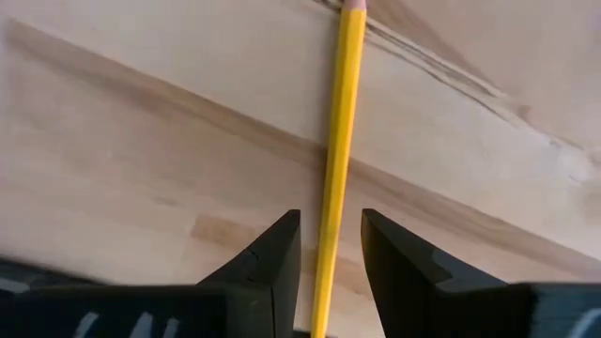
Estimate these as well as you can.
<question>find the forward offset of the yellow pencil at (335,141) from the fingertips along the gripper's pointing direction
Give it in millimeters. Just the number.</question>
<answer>9</answer>
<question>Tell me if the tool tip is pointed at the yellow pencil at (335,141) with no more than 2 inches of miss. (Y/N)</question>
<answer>Y</answer>
